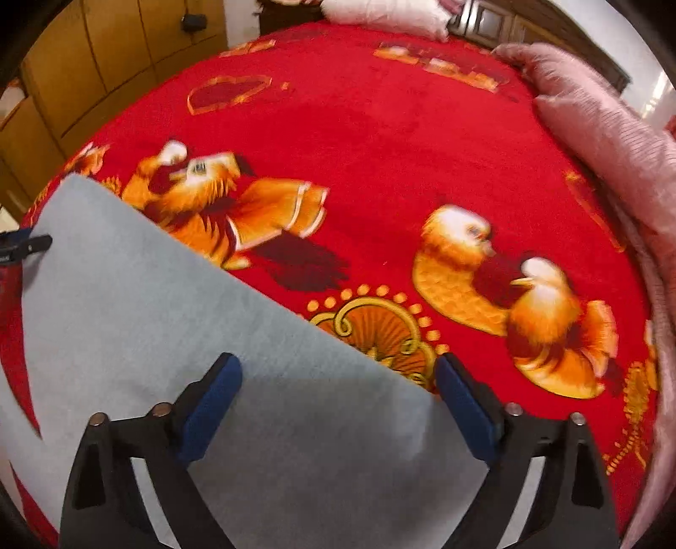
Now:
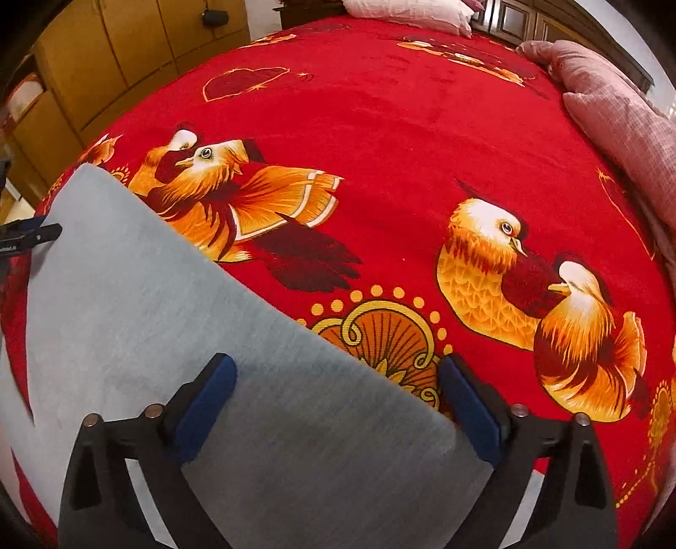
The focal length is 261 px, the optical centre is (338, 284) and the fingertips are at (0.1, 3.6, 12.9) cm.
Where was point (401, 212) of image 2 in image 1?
[383, 220]
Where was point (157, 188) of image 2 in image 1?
[153, 200]
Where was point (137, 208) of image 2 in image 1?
[134, 220]
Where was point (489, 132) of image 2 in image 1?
[462, 142]
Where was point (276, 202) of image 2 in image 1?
[270, 214]
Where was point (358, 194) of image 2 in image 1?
[344, 205]
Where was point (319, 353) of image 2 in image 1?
[320, 346]
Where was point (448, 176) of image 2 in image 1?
[424, 186]
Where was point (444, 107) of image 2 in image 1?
[420, 119]
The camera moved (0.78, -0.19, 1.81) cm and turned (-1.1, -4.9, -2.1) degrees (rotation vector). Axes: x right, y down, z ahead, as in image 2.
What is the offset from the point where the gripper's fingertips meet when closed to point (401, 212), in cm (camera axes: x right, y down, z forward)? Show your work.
Same point in image 1: (383, 220)
Lens distortion: small
Without the rotation = (383, 220) rotated by (1.1, 4.9, 2.1) degrees = (409, 216)
Disparity in x = 409 - 401 = 8 px, too small to triangulate
Depth by eye ≈ 13.6 cm
Right of the camera ≈ 3.4 cm
Down from the camera ≈ -3.9 cm
From the fingertips = (right, down, depth) - fingertips = (3.4, -3.9, 13.6) - (0.1, 3.6, 12.9) = (3.3, -7.5, 0.7) cm
Between the fingers? no
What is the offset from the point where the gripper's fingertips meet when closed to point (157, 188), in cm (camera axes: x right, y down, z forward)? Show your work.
Same point in image 1: (153, 200)
Lens distortion: large, but it has little effect on this depth
Without the rotation = (153, 200) rotated by (1.1, 4.9, 2.1) degrees = (187, 193)
Disparity in x = 187 - 157 = 30 px
Pixels from centre = 187 - 338 = -151 px
Depth = (focal length × move right - pixels from centre × move ahead) / disparity = (261 × 0.78 - (-151) × 1.81) / 30 = (203.58 - (-273.31)) / 30 = 476.89 / 30 = 15.9 cm
Right of the camera ≈ -14.3 cm
Down from the camera ≈ -7.6 cm
From the fingertips = (right, down, depth) - fingertips = (-14.3, -7.6, 15.9) - (0.1, 3.6, 12.9) = (-14.4, -11.2, 3.0) cm
Between the fingers? no
